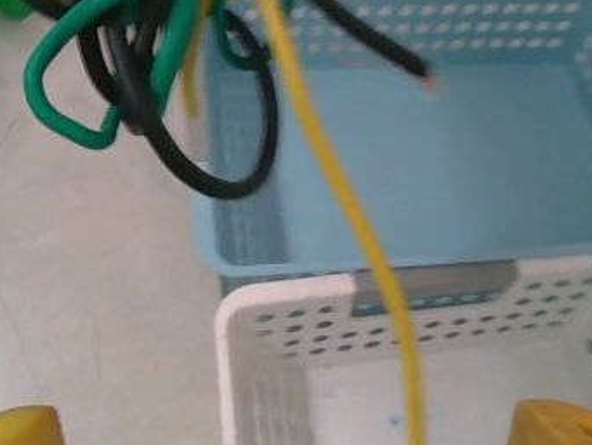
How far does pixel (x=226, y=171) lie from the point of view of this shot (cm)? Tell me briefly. Pixel (x=226, y=171) has a depth from the camera of 43.0cm.
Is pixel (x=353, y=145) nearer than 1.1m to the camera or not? yes
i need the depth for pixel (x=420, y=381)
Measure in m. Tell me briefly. Relative to the camera, pixel (x=420, y=381) sits at a depth of 0.375m.
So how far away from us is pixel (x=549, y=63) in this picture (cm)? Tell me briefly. The camera sees pixel (x=549, y=63) at a depth of 50.7cm.
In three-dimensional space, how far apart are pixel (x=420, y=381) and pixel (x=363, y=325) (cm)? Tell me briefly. The segment joining pixel (x=420, y=381) and pixel (x=363, y=325) has a length of 5.7cm.
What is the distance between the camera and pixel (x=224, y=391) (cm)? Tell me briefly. The z-distance from the camera to pixel (x=224, y=391) is 28.2cm.
